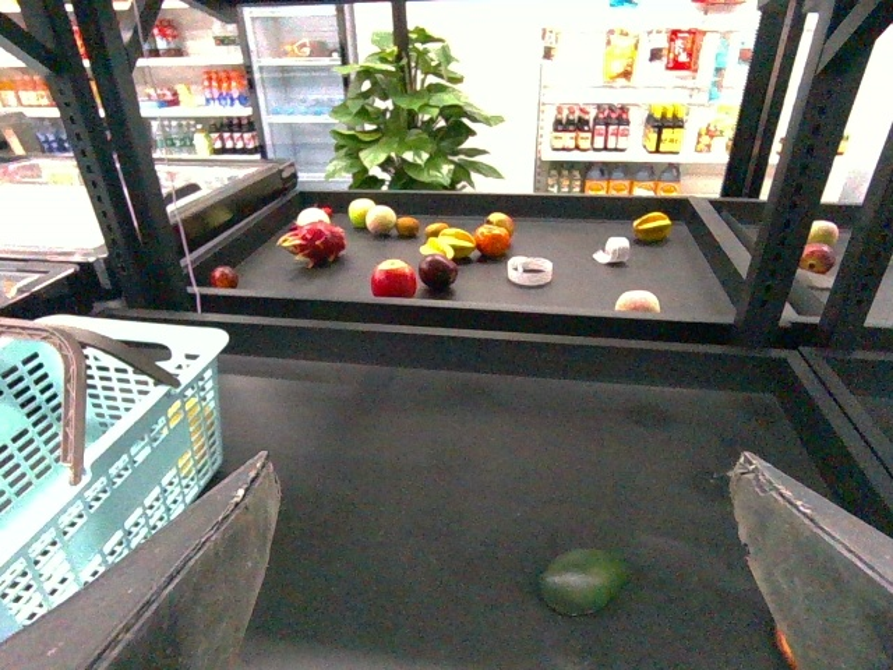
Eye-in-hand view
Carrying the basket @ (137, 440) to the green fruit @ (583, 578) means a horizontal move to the right in the frame.
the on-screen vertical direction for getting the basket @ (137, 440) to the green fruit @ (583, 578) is down
